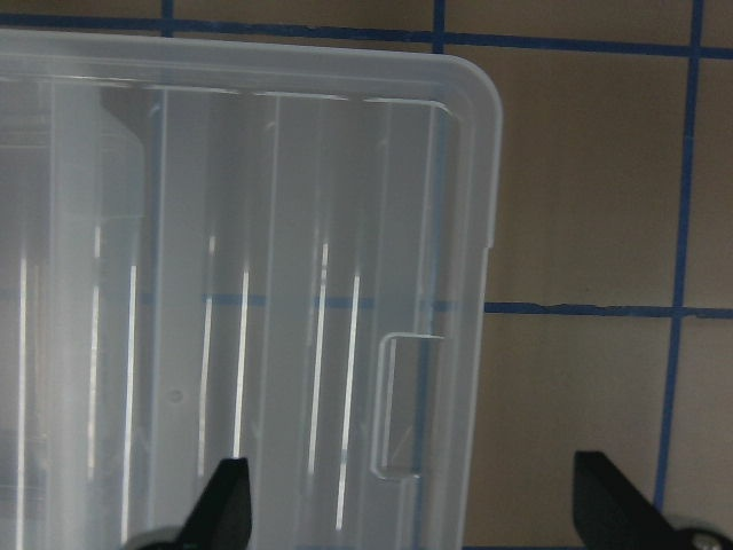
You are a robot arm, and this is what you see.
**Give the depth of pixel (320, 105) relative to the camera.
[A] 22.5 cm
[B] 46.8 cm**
B

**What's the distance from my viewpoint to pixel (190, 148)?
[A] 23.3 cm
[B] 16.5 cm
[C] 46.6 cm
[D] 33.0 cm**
C

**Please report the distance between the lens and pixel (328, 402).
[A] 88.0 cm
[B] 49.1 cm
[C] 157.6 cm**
B

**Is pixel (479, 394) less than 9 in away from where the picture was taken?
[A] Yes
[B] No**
B

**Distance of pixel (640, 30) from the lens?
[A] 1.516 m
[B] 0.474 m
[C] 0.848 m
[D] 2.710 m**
B

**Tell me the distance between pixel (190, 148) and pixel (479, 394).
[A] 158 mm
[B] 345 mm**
B

